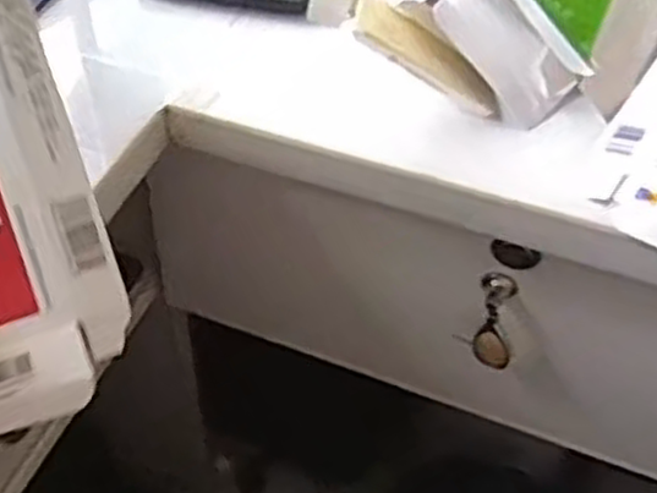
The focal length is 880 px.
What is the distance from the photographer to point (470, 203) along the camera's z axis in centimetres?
43.0

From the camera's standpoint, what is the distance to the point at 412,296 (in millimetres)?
545

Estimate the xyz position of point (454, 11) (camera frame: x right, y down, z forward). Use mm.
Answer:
(59, -114, 445)

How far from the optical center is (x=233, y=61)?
525 millimetres

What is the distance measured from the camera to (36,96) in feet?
0.946

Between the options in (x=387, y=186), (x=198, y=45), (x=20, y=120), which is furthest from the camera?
(x=198, y=45)

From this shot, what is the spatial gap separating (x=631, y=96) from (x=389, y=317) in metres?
0.196

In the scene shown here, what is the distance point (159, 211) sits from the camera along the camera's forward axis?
570mm

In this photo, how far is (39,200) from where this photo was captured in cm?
28.8

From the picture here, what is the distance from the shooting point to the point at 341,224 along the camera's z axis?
514mm

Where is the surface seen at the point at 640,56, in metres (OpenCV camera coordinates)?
(0.156, -0.096, 0.475)

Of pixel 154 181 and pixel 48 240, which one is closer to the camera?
pixel 48 240

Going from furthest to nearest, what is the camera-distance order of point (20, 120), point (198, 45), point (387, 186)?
point (198, 45), point (387, 186), point (20, 120)

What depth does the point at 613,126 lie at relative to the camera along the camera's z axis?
44.8 cm

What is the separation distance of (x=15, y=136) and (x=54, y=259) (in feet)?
0.143

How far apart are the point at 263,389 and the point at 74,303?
82.6 centimetres

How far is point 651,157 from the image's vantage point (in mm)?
428

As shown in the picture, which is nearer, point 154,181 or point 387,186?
point 387,186

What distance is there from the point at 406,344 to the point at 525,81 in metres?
0.195

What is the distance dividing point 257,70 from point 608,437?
1.023ft

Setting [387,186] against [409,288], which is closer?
[387,186]

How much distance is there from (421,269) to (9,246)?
28.5cm

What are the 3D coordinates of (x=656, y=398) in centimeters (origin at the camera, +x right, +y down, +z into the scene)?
(18.4, 8.8, 52.7)
